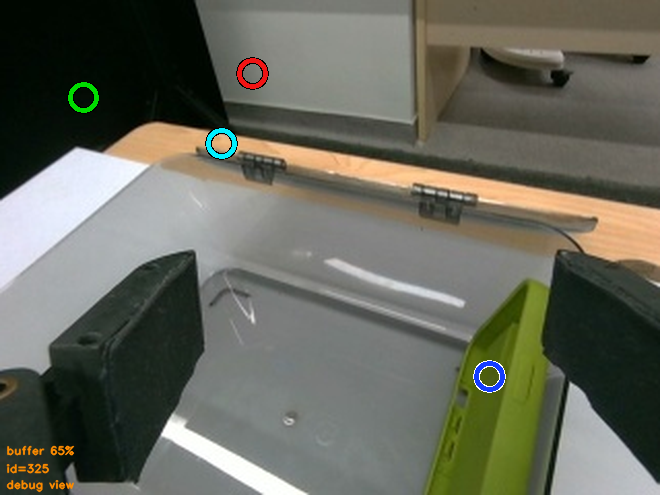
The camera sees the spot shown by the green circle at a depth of 139.5 centimeters.
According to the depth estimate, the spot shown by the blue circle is 21.8 centimeters from the camera.
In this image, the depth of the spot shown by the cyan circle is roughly 50.6 centimeters.
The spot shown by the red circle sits 161.2 centimeters from the camera.
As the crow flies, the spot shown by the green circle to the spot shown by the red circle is 56.0 centimeters.
